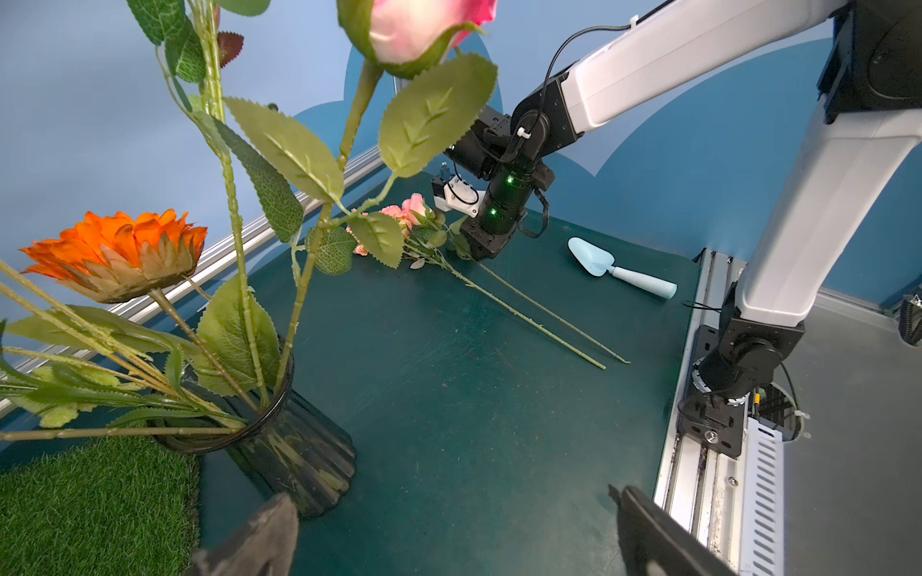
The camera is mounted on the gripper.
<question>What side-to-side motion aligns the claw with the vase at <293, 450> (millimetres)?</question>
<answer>left by 140 millimetres</answer>
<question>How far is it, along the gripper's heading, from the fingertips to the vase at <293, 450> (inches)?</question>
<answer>5.4 inches</answer>
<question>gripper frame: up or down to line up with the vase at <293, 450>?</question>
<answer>down</answer>
